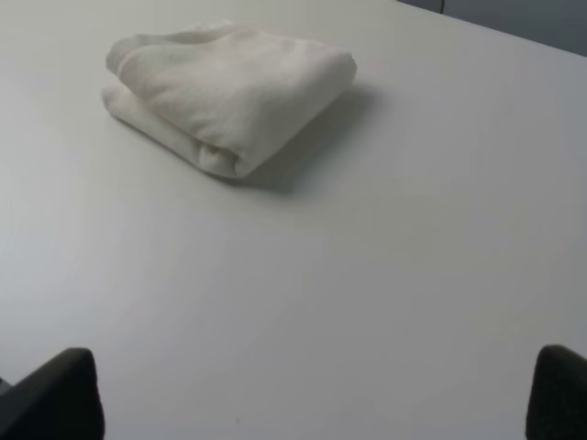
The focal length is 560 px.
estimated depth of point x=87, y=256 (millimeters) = 471
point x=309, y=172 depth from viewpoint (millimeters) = 508
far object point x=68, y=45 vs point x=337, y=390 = point x=68, y=45
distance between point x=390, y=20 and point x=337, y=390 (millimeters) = 418
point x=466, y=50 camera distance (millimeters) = 591
